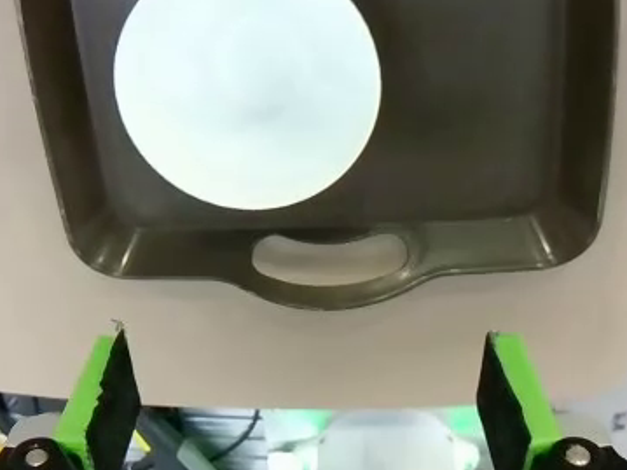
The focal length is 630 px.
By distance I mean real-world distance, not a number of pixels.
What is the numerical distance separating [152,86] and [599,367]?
33.1 centimetres

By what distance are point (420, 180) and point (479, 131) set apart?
4.1 centimetres

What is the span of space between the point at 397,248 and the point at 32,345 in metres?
0.266

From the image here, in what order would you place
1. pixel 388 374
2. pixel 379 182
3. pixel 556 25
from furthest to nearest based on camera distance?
pixel 388 374 → pixel 379 182 → pixel 556 25

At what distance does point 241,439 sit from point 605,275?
1.424 ft

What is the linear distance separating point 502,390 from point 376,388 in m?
0.297

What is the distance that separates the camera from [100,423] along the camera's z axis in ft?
0.370

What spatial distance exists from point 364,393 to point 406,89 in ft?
0.678

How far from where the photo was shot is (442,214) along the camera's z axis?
1.122 feet

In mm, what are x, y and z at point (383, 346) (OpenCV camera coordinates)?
(44, 70, 392)

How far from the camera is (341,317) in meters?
0.383

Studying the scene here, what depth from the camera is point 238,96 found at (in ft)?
0.872

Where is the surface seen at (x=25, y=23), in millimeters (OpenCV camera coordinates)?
(-142, -102, 277)

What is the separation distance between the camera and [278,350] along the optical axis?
399 millimetres

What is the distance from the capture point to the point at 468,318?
378 mm

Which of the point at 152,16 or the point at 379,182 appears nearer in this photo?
the point at 152,16

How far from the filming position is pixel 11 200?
14.21 inches

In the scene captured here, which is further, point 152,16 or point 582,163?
point 582,163

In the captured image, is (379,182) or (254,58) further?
(379,182)

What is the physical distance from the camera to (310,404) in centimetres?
42.0

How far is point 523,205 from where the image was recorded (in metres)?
0.336

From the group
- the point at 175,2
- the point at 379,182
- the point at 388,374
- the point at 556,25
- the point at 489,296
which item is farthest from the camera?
the point at 388,374

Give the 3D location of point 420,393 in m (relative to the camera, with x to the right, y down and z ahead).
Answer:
(0.071, 0.106, 0.410)
